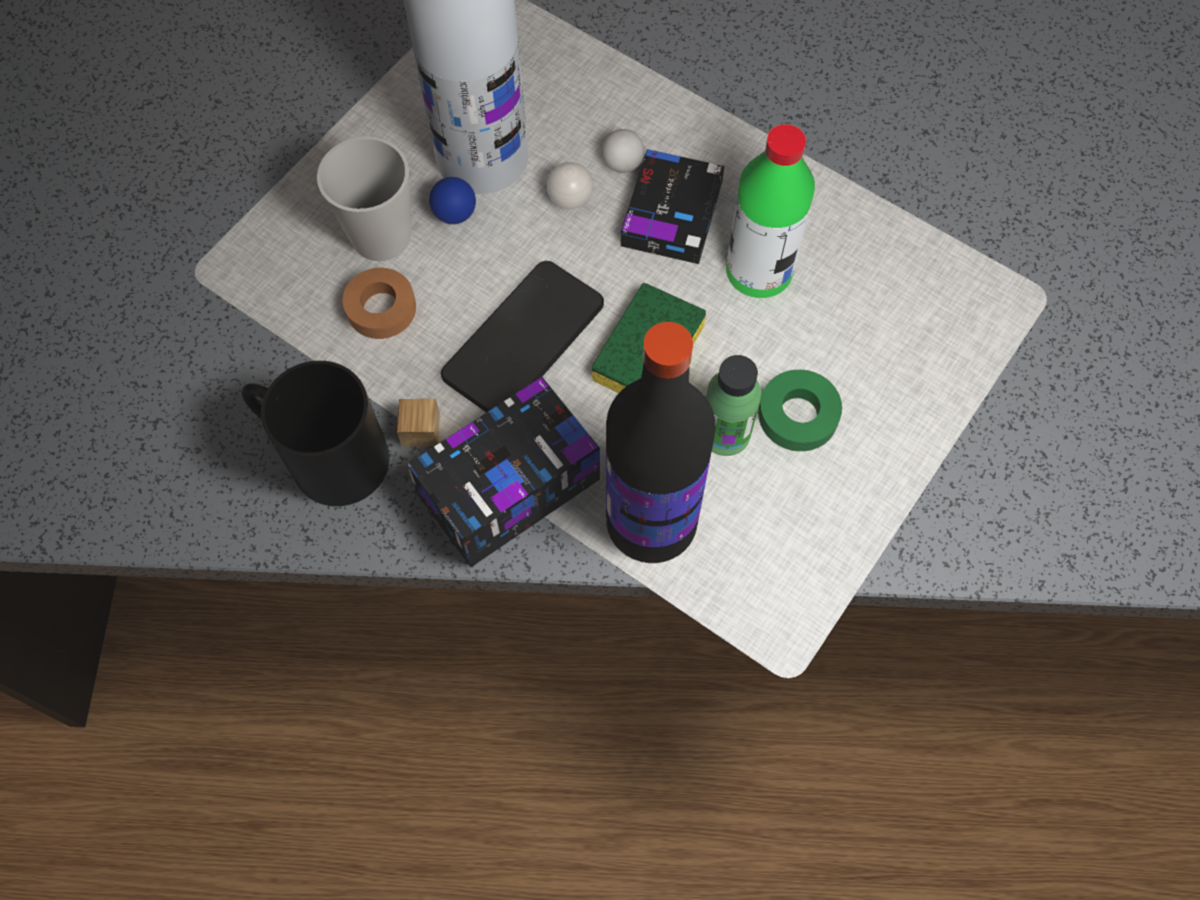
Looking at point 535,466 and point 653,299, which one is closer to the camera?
point 535,466

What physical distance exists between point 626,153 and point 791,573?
1.365 ft

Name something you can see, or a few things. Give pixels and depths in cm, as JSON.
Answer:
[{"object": "bottle", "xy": [770, 215], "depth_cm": 99.7}]

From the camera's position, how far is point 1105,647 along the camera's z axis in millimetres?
1659

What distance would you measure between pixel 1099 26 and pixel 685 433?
2.417 feet

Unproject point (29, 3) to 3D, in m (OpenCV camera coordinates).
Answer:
(-0.580, -0.454, 1.258)

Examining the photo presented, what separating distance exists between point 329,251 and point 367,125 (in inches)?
5.72

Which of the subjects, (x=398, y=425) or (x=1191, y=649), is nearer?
(x=398, y=425)

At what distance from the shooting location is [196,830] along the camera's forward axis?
1.569 meters

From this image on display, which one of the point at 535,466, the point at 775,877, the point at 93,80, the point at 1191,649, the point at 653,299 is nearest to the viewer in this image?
the point at 535,466

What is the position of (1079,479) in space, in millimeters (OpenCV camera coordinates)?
(403, 25, 1039)

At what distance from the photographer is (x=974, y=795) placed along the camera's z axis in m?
1.582

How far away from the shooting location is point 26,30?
1.244 m

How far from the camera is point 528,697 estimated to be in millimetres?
1636

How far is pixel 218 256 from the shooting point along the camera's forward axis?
1.133 metres

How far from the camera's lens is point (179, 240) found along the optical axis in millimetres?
1141

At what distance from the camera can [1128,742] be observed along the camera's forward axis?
160.8 cm

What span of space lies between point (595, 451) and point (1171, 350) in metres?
0.526
